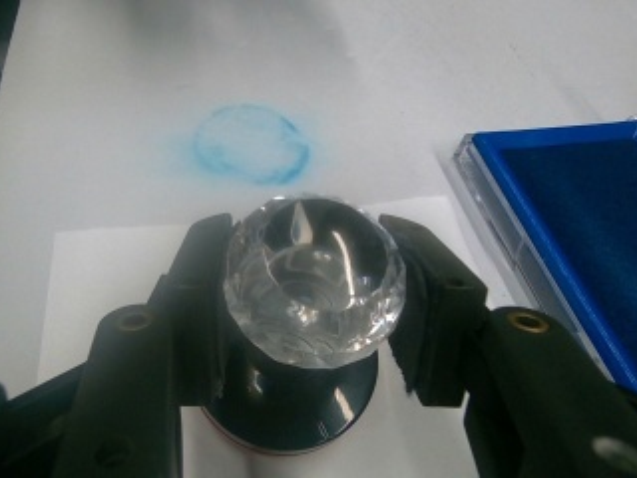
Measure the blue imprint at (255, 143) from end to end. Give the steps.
Actual size ≈ 4.9 cm
Edge pixels: (197, 128), (309, 158)
Apparent size = √((309 - 197)² + (158 - 128)²) = 116 px
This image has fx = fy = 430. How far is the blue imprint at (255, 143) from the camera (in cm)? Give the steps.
Distance from the camera = focal length · actual size / apparent size = 430 · 4.9 / 116 = 18.2 cm
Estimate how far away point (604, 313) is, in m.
0.137
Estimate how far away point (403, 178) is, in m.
0.179
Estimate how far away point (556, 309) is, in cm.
14.4
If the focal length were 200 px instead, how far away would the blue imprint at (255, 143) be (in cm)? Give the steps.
Distance from the camera = focal length · actual size / apparent size = 200 · 4.9 / 116 = 8.4 cm
